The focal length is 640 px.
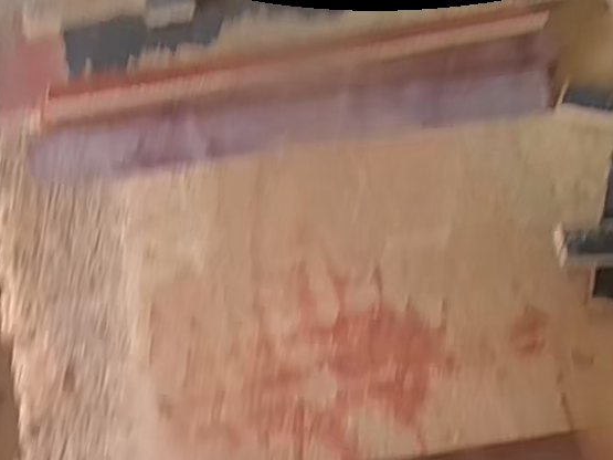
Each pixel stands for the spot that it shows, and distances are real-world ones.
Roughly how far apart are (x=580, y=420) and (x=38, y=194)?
526 millimetres

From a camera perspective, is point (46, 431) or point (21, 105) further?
point (21, 105)

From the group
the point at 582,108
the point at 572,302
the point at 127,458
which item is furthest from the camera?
the point at 582,108

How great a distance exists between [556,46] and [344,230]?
0.294m

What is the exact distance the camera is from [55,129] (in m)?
0.597

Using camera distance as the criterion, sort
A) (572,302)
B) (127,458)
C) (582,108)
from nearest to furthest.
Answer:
1. (127,458)
2. (572,302)
3. (582,108)

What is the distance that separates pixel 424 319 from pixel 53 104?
1.304 ft

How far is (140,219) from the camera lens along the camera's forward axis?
1.965 ft

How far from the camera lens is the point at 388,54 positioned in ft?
2.066

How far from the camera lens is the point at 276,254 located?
58.4cm

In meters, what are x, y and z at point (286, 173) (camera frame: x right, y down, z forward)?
(-0.019, -0.053, 0.600)

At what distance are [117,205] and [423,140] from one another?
0.296 m

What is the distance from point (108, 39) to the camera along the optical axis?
0.662 meters

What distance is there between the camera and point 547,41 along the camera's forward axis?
2.126 feet

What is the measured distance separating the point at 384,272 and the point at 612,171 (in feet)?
0.817

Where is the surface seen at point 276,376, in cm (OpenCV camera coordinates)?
(-2.5, 12.4, 54.3)

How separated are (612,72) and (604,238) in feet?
0.647

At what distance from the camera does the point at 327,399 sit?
538 millimetres

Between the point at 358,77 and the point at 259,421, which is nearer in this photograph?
the point at 259,421

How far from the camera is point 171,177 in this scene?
1.988ft

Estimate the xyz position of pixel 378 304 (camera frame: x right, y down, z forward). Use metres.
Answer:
(0.064, 0.066, 0.568)

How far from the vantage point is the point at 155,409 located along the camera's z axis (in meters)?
0.532

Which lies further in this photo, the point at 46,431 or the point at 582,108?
the point at 582,108
